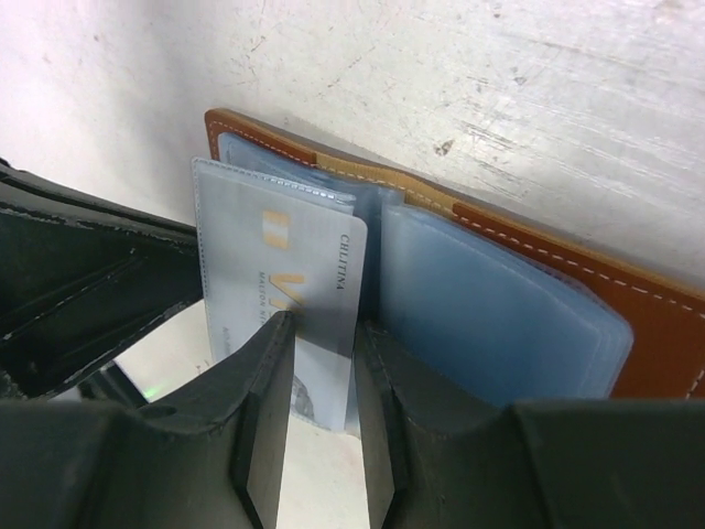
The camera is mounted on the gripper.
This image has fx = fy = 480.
Judging by depth only, is the spot at pixel [208, 308] nearer to the viewer than the spot at pixel [243, 359]? -> no
Judging by depth only, is the spot at pixel [116, 38] nearer to the viewer than the spot at pixel [548, 276]? -> no
Judging by depth only, is the spot at pixel [589, 452] nearer to the viewer than the spot at pixel [492, 153]? -> yes
Depth to the spot at pixel [490, 114], please. Roughly is fine. -> 10 centimeters
Any idea how far the spot at pixel [208, 308] is from the spot at pixel [589, 452]? Roughly is fine. -> 15 centimeters
